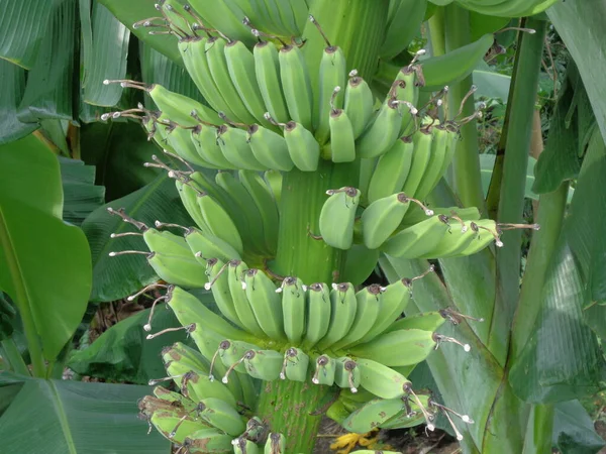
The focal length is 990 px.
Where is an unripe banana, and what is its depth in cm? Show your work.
Pixel: (327, 88)
Endpoints: (320, 143), (336, 46)
Span in the image = sqrt((336 - 320)**2 + (143 - 46)**2) = 98 px
Actual span ~ 11.4 cm
Distance = focal length * actual span / span in the image = 990 * 11.4 / 98 = 115.2 cm
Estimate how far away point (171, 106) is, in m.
1.231
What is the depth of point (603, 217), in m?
1.706
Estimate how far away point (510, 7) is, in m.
1.134
